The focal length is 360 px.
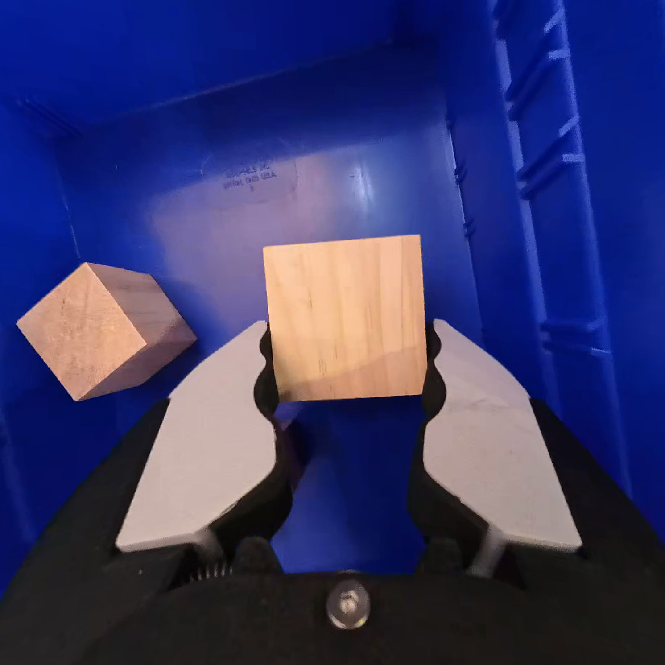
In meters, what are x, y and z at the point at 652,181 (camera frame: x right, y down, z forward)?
(0.059, -0.028, 0.065)

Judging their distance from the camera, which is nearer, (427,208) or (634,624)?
(634,624)

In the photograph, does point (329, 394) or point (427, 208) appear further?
point (427, 208)

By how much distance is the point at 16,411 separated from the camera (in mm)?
143

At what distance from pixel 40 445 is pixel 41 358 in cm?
3.5

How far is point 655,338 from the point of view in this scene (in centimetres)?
6.9

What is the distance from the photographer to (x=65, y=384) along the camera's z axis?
144mm

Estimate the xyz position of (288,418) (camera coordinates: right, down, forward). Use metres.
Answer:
(-0.020, 0.042, 0.172)

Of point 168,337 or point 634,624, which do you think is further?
point 168,337

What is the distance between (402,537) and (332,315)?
121 mm

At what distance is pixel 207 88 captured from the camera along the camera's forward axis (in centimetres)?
17.1

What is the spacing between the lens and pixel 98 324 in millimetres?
142

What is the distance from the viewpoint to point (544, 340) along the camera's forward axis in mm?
108

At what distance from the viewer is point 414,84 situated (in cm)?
16.1

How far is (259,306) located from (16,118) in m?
0.13

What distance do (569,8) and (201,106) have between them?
0.488 feet

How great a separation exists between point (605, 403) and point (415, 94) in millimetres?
146

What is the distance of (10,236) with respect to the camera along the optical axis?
0.513 feet

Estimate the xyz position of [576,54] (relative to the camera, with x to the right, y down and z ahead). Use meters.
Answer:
(0.054, -0.061, 0.080)

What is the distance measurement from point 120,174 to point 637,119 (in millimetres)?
197

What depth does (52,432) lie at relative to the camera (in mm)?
154

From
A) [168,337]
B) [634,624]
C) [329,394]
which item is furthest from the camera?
[168,337]

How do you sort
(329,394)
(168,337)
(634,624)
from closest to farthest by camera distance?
1. (634,624)
2. (329,394)
3. (168,337)
